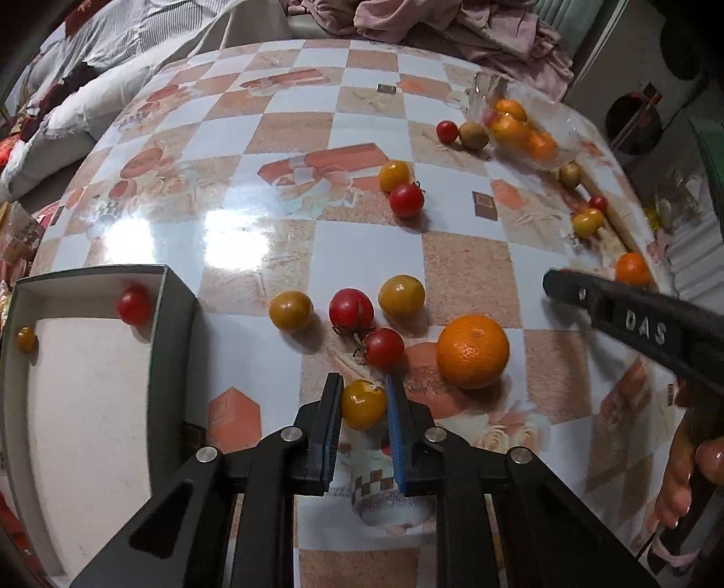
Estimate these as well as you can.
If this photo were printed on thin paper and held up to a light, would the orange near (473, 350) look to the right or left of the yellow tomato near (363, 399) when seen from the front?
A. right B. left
A.

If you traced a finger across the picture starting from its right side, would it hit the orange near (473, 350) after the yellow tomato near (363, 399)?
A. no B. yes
A.

